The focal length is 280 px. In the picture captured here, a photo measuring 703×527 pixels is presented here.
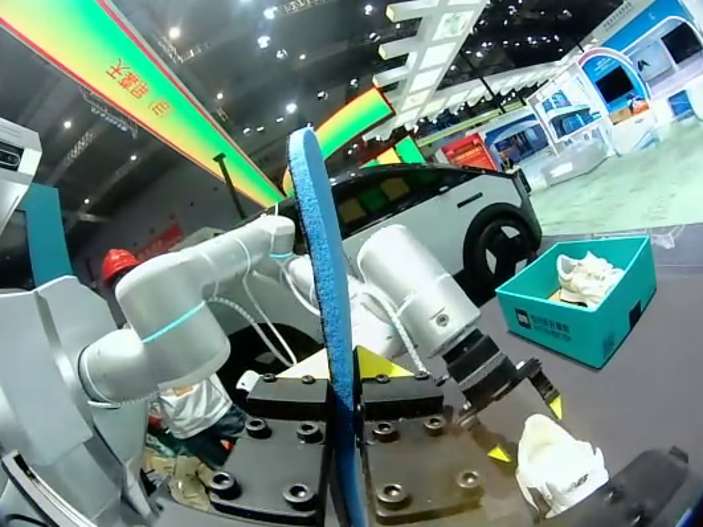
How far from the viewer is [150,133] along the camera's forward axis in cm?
435.7

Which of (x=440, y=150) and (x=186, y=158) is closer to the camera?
(x=186, y=158)

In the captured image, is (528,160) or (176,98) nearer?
(176,98)

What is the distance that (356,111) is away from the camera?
20.733 feet

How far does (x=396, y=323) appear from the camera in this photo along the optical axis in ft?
1.19

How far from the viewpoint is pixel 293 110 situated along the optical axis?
6.32 metres

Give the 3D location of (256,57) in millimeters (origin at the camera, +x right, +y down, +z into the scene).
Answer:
(-1973, -4248, 4434)

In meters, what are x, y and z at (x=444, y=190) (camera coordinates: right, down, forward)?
(0.941, -0.734, 2.668)

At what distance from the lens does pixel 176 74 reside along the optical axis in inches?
149.98

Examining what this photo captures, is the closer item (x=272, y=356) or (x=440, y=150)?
(x=272, y=356)

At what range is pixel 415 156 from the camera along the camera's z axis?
256.37 inches

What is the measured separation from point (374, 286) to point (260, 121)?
7.16 metres

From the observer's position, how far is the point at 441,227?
2.67 metres

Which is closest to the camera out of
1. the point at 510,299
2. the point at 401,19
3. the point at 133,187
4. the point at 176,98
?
the point at 510,299

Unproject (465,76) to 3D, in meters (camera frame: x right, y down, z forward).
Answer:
(3.528, -5.632, 6.649)

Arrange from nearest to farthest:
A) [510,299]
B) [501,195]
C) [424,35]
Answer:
1. [510,299]
2. [501,195]
3. [424,35]

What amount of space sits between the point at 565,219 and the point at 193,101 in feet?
23.03

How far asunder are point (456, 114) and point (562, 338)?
325.14 inches

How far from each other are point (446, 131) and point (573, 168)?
11.803ft

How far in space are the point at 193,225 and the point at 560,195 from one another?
819.0 centimetres

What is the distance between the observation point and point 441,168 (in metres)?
2.69

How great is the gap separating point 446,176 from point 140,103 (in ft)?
18.57

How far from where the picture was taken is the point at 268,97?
18.311ft
